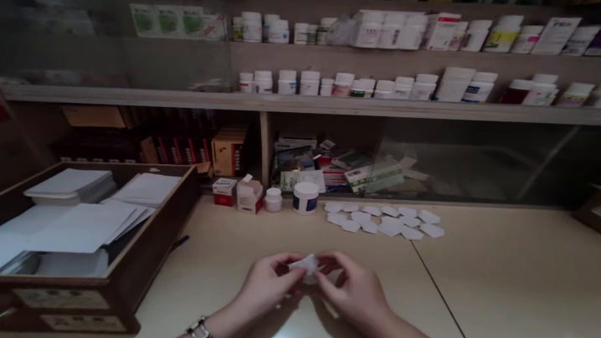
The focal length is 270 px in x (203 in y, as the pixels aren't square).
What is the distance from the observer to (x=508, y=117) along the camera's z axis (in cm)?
50.5

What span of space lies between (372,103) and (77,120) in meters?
0.664

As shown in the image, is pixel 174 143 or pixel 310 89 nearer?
pixel 310 89

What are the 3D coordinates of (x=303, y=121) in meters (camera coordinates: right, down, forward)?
(0.011, -0.239, 0.978)

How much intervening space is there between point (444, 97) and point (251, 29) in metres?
0.406

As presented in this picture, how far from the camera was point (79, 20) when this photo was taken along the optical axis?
18.67 inches

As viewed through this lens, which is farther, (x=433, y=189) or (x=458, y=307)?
(x=433, y=189)

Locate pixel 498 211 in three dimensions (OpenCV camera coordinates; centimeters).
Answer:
(46.1, 13.0, 64.8)

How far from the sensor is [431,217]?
60.8 centimetres

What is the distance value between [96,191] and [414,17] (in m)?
0.751

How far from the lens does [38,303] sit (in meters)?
0.304

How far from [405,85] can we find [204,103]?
1.261 ft

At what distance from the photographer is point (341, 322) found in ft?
1.199

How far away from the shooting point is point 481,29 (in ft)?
1.594

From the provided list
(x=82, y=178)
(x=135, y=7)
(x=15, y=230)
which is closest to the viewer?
(x=15, y=230)

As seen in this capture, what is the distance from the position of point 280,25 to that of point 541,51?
51.8cm

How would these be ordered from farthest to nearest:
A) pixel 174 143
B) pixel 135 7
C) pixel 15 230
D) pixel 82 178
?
pixel 174 143 → pixel 82 178 → pixel 135 7 → pixel 15 230

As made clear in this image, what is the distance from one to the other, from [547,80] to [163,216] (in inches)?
29.66

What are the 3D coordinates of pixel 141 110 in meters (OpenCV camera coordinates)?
(-0.408, -0.201, 0.655)

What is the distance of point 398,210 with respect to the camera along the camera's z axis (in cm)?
62.5

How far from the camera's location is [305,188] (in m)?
0.561

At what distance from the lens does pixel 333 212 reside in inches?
23.64

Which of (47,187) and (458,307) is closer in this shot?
(458,307)
